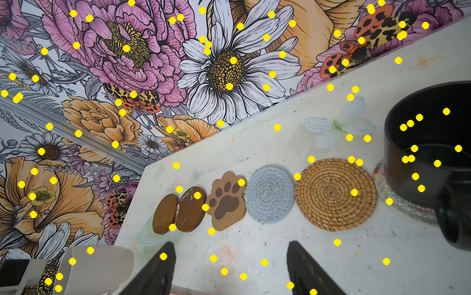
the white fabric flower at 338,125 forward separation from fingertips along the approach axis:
22.7 centimeters
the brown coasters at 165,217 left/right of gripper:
left
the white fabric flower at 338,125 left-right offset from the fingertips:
right by 20.0 centimeters
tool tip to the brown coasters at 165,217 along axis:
29.1 centimeters
